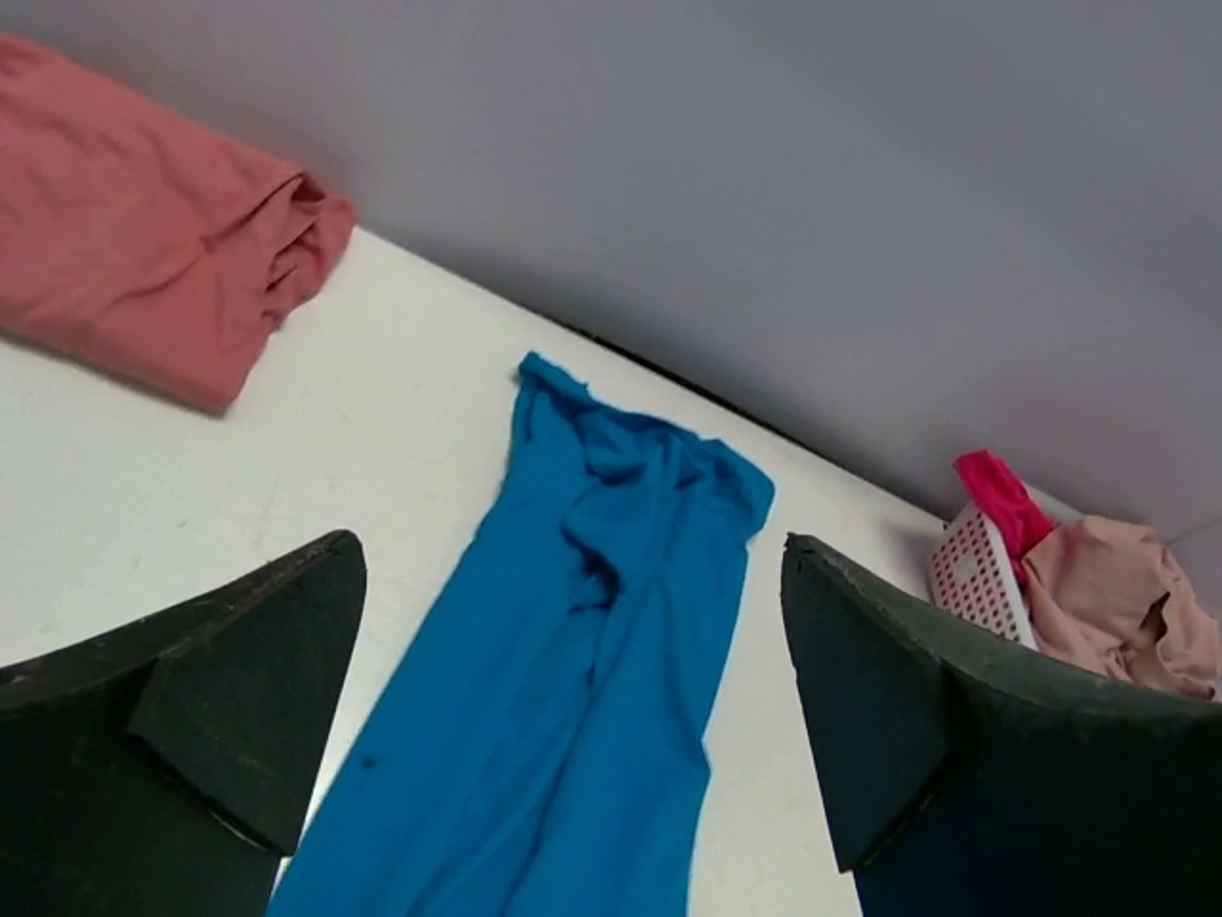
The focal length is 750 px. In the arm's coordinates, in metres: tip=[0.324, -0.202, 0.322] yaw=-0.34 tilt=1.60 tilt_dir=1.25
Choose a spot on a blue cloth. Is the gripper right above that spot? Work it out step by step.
Blue cloth: at (524, 778)
Going straight down, the gripper lands at: (266, 871)
Offset right in the image ~ 0.126 m
Offset up in the image ~ 0.063 m
Image right, in the arm's axes = (cos(yaw), sin(yaw)) = (cos(-0.34), sin(-0.34)) = (0.943, -0.333)
Image up, in the arm's axes = (-sin(yaw), cos(yaw)) = (0.333, 0.943)
Move = offset right * image right + offset up * image up = 0.126 * (0.943, -0.333) + 0.063 * (0.333, 0.943) = (0.140, 0.017) m
New position = tip + move = (0.324, -0.202) + (0.140, 0.017) = (0.464, -0.185) m
Distance to move = sqrt(0.140**2 + 0.017**2) = 0.141 m
Lined up (within 0.02 m)? 0.141 >= 0.02, so no
